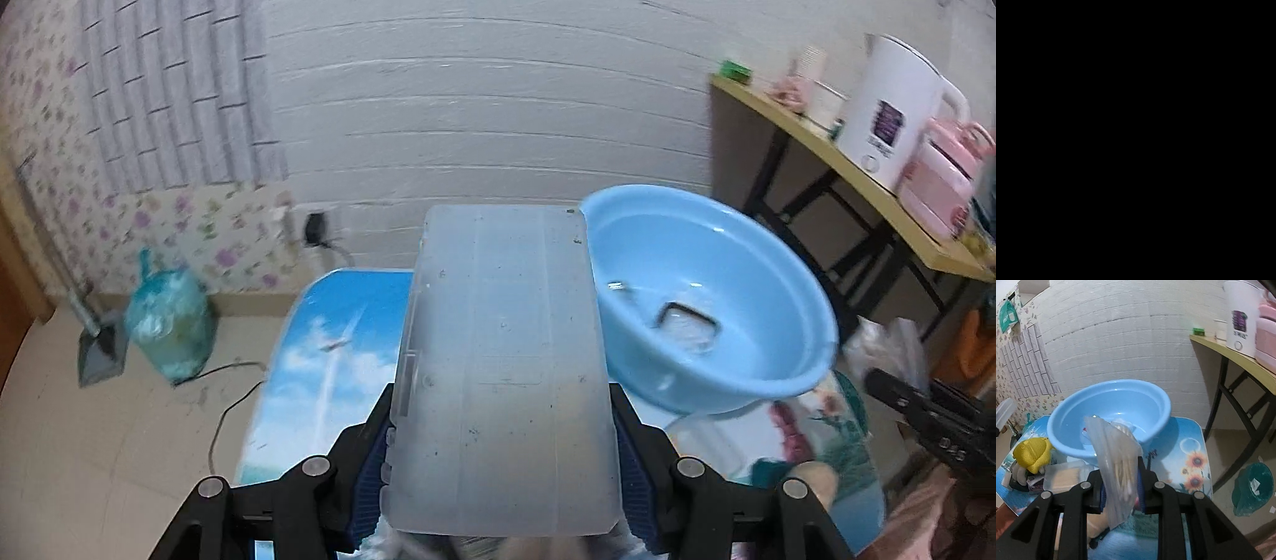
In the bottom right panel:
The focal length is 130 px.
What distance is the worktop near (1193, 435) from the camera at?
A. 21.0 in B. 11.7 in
B
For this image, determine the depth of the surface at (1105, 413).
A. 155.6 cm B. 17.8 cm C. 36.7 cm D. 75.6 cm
C
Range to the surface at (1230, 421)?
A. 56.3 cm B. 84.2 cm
B
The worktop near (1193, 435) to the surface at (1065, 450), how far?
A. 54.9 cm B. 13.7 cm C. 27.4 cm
C
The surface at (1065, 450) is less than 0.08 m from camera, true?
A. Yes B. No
B
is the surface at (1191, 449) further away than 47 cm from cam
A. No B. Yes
A
